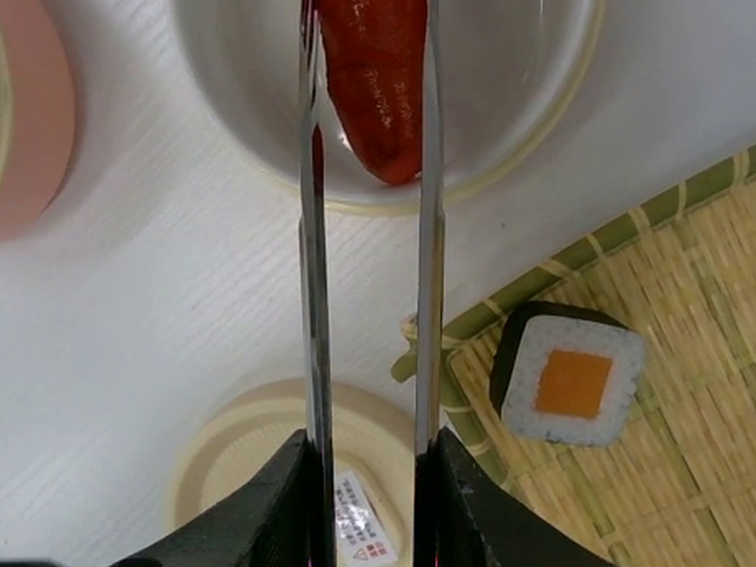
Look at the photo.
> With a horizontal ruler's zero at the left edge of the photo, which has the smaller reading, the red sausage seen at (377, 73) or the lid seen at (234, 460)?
The lid
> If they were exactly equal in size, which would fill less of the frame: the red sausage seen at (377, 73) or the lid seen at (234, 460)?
The lid
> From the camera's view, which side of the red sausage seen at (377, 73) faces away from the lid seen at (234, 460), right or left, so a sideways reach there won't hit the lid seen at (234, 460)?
Right
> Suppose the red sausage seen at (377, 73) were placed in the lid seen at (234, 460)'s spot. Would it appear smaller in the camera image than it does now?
Yes
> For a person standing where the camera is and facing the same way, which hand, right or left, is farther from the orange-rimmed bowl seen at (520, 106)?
Left
